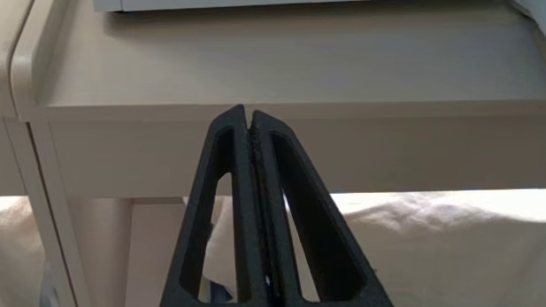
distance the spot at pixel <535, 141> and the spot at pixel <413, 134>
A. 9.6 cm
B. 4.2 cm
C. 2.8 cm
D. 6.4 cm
A
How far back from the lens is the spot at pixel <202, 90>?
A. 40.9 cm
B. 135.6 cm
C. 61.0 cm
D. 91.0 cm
A
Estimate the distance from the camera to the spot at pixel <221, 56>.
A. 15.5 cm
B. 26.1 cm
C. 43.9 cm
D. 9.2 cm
C
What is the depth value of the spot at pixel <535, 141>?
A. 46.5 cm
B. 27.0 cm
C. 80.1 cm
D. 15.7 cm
A
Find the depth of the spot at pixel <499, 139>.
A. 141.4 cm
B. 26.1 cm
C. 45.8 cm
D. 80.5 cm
C
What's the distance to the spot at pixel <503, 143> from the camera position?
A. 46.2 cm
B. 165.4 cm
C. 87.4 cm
A
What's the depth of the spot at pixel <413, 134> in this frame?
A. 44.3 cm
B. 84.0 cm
A
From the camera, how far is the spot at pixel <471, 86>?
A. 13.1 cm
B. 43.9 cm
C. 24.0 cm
B
